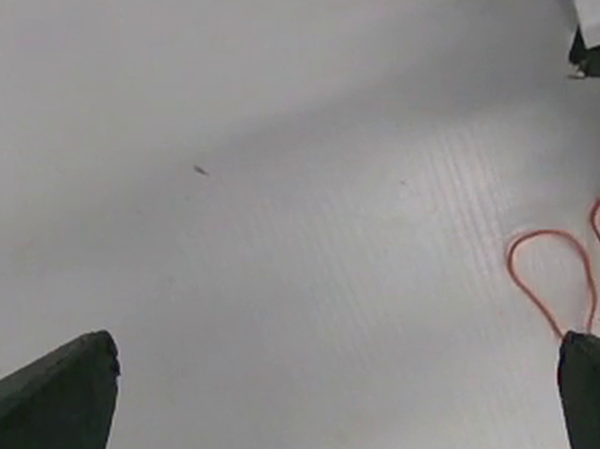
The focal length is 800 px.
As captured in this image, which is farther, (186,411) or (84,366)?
(186,411)

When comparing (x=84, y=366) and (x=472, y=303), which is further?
(x=472, y=303)

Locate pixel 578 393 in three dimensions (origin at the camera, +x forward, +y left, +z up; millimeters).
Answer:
(134, -48, -29)

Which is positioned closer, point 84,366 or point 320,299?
point 84,366

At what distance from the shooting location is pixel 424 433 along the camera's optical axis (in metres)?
0.349

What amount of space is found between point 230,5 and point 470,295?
16.5cm

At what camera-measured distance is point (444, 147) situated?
13.69 inches

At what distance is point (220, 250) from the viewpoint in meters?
0.355

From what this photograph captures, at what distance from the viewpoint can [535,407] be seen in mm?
345

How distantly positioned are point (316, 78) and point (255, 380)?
0.446ft

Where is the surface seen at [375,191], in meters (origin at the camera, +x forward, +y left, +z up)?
(0.350, -0.033, 0.014)

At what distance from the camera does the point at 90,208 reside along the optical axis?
0.359m

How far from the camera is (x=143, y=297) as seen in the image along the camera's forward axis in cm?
35.8

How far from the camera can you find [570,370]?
14.1 cm

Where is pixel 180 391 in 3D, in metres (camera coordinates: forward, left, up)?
(0.357, 0.053, -0.074)

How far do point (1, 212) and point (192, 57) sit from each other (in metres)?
0.109

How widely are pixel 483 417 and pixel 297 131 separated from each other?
151mm

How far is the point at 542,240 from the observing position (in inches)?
13.57

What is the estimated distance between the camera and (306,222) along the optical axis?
352mm

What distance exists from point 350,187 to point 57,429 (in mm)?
243

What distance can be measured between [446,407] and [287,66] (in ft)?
0.543
